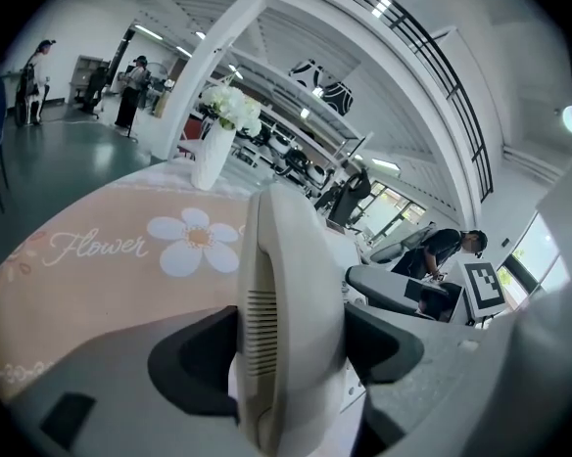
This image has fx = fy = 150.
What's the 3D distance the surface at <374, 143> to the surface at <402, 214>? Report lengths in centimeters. 228.3 cm
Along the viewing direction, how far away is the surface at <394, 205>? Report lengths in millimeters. The camera is 4101 mm from the surface at <394, 205>.
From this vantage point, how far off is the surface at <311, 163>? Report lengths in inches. About 72.2 in.
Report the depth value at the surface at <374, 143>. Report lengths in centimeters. That's 330.5 cm.
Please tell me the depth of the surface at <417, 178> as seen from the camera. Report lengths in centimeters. The depth is 296.2 cm.
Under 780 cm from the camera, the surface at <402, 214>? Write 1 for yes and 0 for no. 1
